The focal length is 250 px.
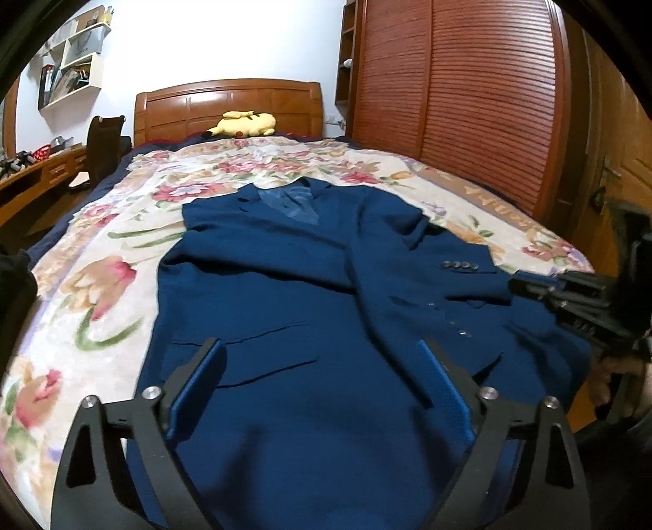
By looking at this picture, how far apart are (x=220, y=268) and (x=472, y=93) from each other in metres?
1.035

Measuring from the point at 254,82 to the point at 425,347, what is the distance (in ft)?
6.046

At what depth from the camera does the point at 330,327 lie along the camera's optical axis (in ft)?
0.652

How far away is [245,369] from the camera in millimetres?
159

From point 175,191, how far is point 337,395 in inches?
23.32

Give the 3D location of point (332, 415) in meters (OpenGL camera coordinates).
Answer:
(0.008, -0.086, -0.136)

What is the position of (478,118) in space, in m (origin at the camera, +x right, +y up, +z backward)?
(0.587, 0.575, -0.657)

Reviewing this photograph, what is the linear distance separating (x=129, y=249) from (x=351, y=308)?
12.86 inches

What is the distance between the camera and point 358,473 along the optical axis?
0.104m

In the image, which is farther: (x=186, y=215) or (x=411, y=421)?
(x=186, y=215)

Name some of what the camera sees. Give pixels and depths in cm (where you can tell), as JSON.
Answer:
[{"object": "dark blue suit jacket", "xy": [285, 285], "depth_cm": 24.0}, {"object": "floral blanket", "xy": [102, 265]}, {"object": "yellow plush toy", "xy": [245, 122], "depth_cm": 124.3}, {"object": "slatted wardrobe", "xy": [469, 102], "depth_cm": 66.3}]

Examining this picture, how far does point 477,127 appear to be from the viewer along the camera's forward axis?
67.7 cm

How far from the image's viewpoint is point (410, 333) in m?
0.185

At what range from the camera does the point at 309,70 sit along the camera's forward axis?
55.46 inches

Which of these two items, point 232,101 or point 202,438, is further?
point 232,101

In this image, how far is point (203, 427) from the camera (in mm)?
117

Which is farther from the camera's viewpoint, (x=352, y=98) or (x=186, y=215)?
(x=352, y=98)

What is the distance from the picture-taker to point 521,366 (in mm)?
160
